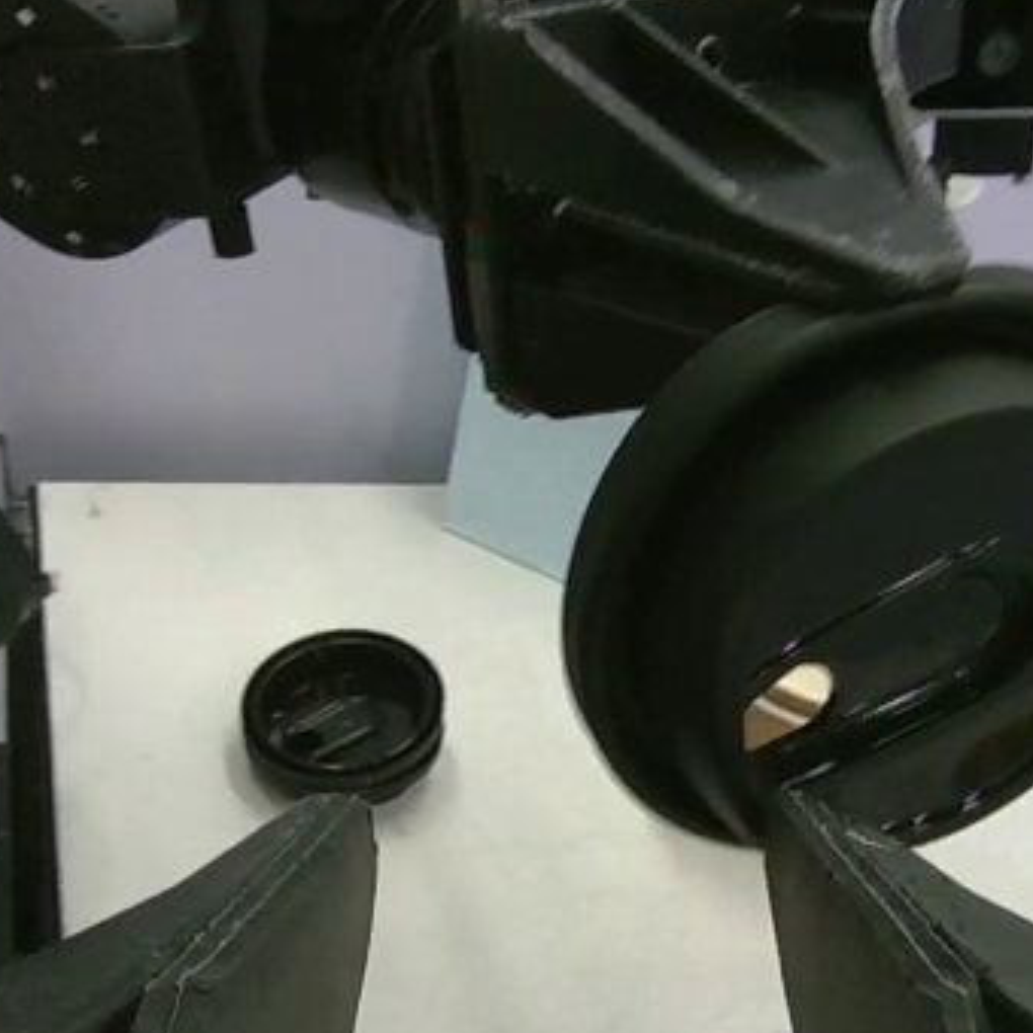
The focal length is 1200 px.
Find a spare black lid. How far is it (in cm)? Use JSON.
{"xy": [344, 715], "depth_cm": 53.0}
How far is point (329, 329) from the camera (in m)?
0.713
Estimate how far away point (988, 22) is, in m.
0.249
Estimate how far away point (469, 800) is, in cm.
55.3
